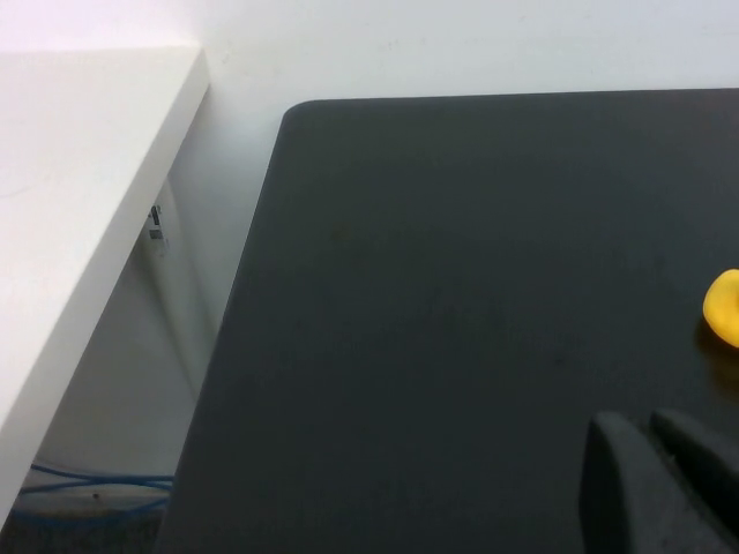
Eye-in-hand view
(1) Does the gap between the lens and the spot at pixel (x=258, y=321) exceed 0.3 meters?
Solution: Yes
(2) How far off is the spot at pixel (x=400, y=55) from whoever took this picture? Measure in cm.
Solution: 70.1 centimeters
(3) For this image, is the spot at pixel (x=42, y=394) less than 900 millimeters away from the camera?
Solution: Yes
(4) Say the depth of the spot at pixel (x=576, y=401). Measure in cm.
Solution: 41.2 centimeters
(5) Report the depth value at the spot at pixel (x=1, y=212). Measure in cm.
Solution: 51.0 centimeters
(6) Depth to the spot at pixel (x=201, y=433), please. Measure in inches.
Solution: 16.0 inches
